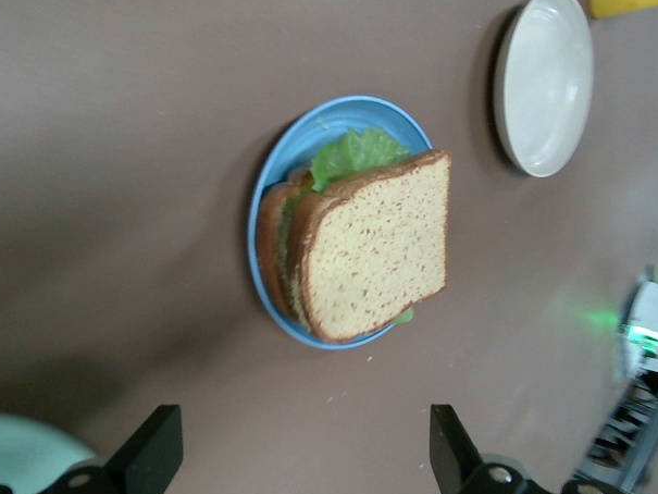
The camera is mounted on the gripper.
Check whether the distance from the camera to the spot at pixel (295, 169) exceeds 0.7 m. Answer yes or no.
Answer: No
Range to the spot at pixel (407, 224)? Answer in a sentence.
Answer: The spot at pixel (407, 224) has a depth from the camera of 0.305 m.
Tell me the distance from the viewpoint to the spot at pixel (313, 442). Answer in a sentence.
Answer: Seen from the camera, the spot at pixel (313, 442) lies at a depth of 0.378 m.
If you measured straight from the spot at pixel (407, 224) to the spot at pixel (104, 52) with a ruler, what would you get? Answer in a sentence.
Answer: A string stretched from the spot at pixel (407, 224) to the spot at pixel (104, 52) would measure 0.213 m.
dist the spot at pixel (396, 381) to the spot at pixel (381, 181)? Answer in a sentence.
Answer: The straight-line distance between the spot at pixel (396, 381) and the spot at pixel (381, 181) is 0.245 m.
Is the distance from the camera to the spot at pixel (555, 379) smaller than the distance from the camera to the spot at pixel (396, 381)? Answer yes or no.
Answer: No
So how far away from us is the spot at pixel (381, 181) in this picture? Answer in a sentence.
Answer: The range from the camera to the spot at pixel (381, 181) is 0.276 m.
